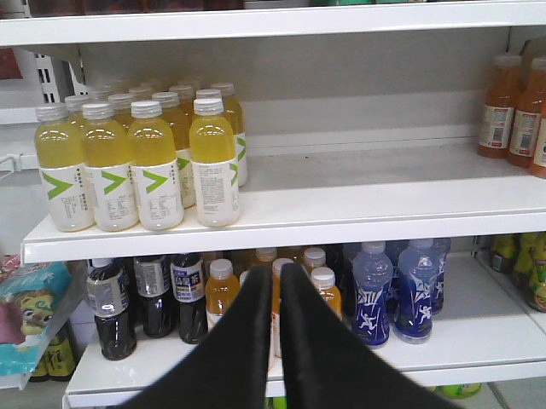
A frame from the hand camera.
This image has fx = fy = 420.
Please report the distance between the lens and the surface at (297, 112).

35.3 inches.

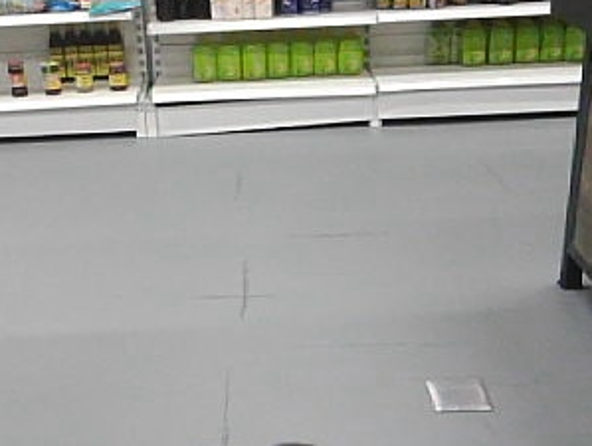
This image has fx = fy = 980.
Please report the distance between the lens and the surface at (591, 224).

89.7 inches.

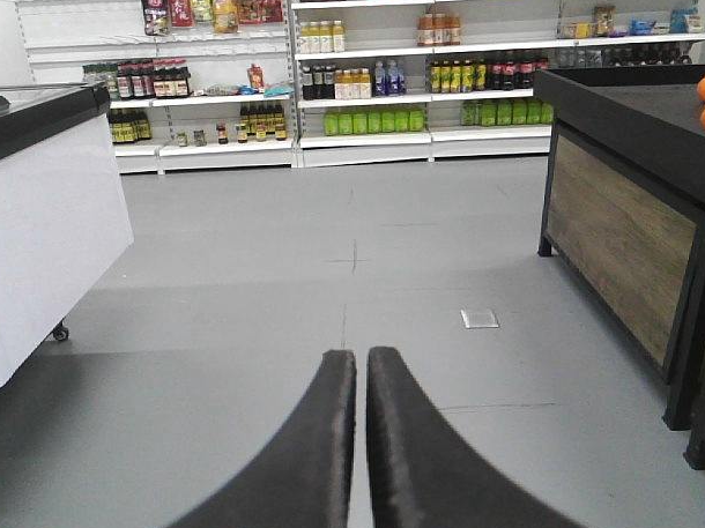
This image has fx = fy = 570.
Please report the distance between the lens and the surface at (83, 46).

158.4 inches.

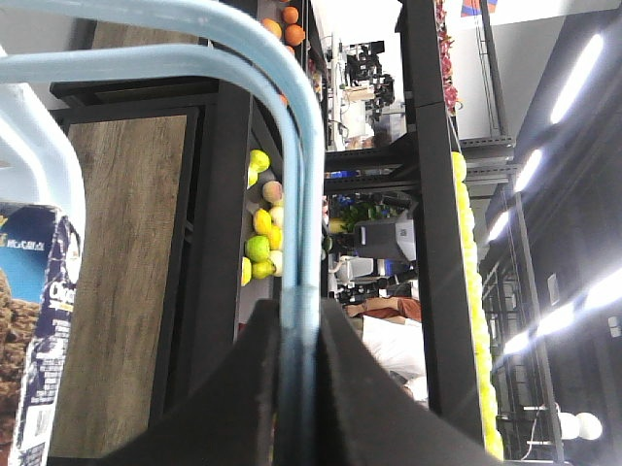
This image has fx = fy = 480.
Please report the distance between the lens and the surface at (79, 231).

9.6 inches.

